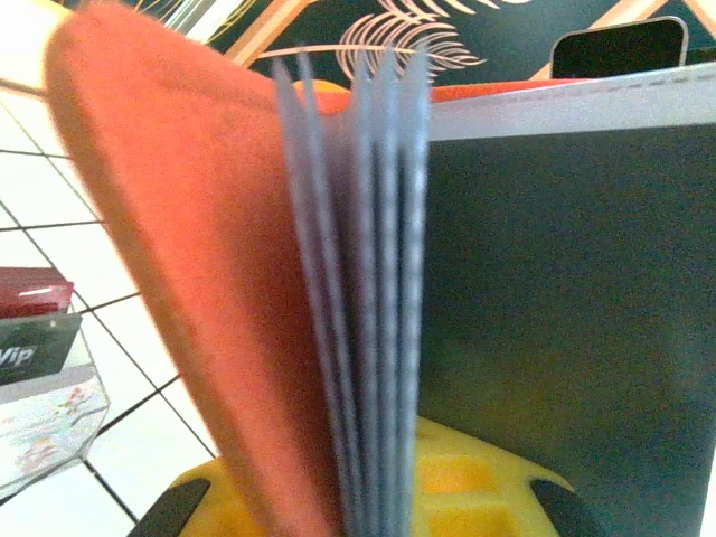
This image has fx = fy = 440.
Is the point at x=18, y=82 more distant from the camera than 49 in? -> nope
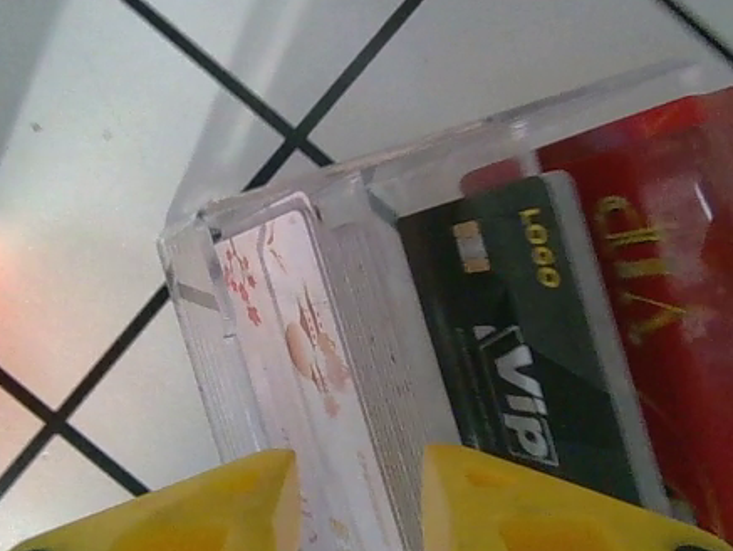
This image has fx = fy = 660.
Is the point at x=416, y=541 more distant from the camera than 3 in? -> yep
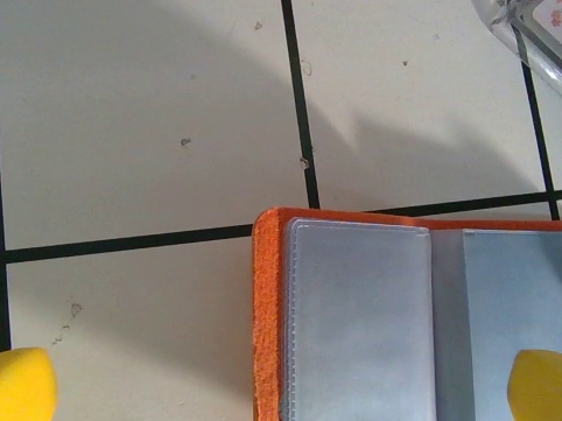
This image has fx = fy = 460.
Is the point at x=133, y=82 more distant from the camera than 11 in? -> nope
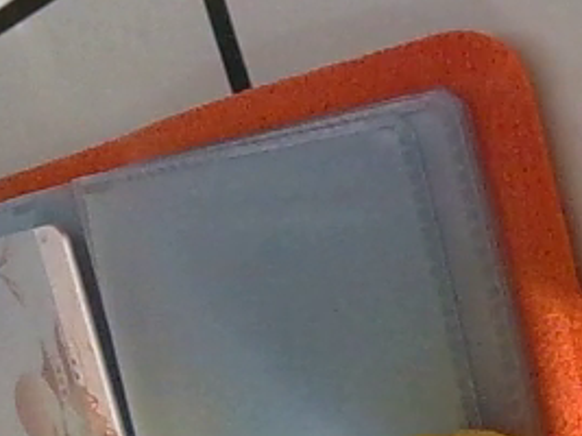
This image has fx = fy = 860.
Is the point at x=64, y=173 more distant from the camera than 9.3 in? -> nope
